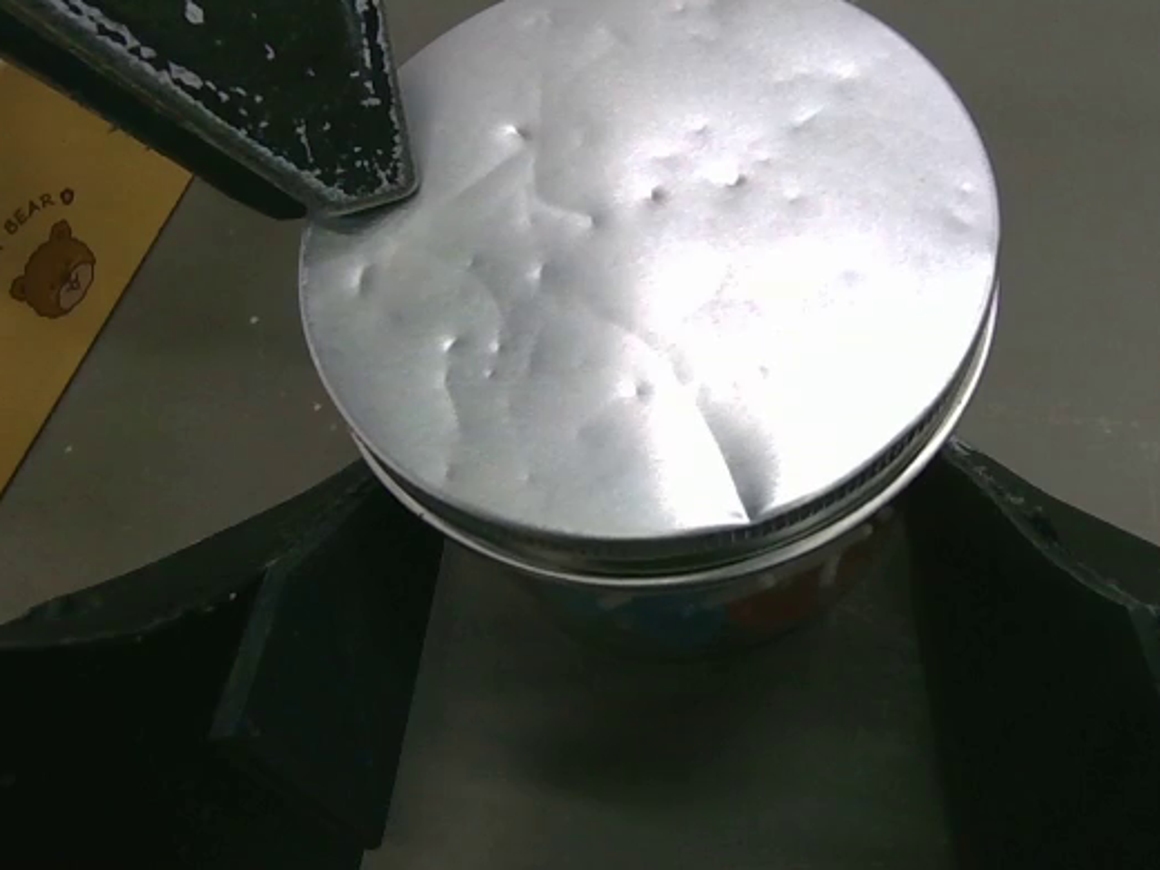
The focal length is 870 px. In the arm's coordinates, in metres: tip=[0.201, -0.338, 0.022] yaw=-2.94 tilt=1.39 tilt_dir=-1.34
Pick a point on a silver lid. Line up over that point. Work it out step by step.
Silver lid: pixel (681, 284)
Spot straight below the gripper: (675, 448)
Offset right in the image ≈ 0.012 m
Offset up in the image ≈ -0.007 m (as if seen from straight overhead; perspective puts the point's pixel above the landing spot)
Image right, in the arm's axes = (cos(yaw), sin(yaw)) = (cos(-2.94), sin(-2.94)) = (-0.980, -0.200)
Image up, in the arm's axes = (-sin(yaw), cos(yaw)) = (0.200, -0.980)
Move = offset right × image right + offset up × image up = 0.012 × (-0.980, -0.200) + (-0.007) × (0.200, -0.980) = (-0.013, 0.004) m
New position = tip + move = (0.201, -0.338) + (-0.013, 0.004) = (0.188, -0.334) m
Length of the move = √((-0.013)² + 0.004²) = 0.014 m
Lined up before moving (within 0.02 m)? 0.014 < 0.02, so yes
